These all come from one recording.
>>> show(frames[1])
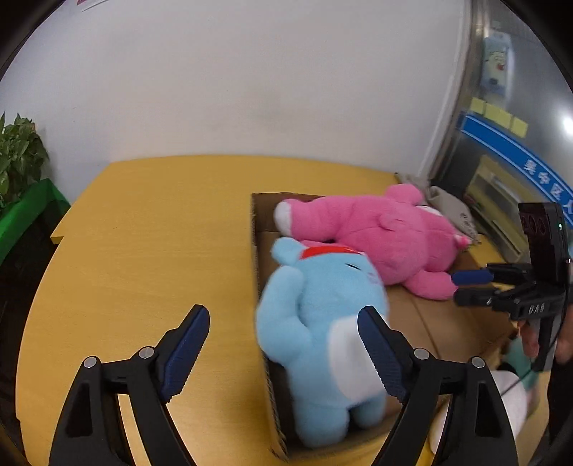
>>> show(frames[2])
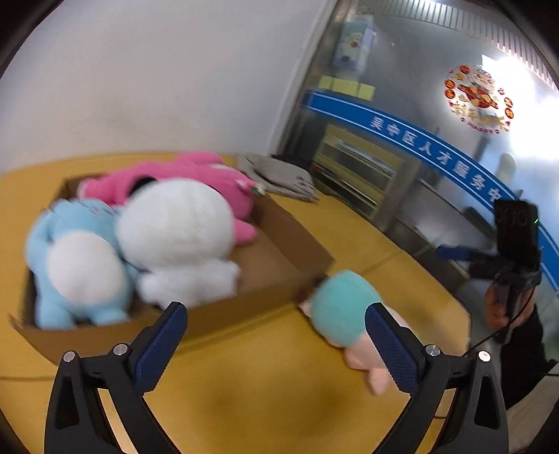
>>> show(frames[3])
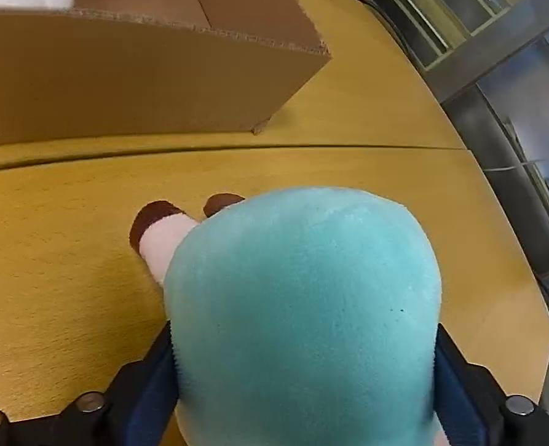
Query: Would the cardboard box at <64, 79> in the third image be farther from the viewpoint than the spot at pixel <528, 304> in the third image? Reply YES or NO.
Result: NO
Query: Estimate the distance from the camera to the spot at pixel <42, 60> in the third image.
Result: approximately 11.3 cm
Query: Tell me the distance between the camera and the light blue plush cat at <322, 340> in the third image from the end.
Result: approximately 16.0 cm
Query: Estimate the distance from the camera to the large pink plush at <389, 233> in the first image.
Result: approximately 28.0 cm
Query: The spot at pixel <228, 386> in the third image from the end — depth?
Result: approximately 19.2 cm
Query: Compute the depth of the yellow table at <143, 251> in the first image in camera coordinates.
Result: approximately 30.8 cm
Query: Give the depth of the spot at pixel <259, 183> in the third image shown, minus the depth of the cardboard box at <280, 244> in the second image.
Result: -21.5 cm
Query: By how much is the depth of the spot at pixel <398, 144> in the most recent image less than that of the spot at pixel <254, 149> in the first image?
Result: 26.9 cm
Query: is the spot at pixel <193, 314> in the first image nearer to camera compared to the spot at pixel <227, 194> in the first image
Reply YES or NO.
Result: YES
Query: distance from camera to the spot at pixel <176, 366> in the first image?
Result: approximately 6.9 cm
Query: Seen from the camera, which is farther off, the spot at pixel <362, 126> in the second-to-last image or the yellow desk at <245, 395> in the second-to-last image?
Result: the spot at pixel <362, 126> in the second-to-last image
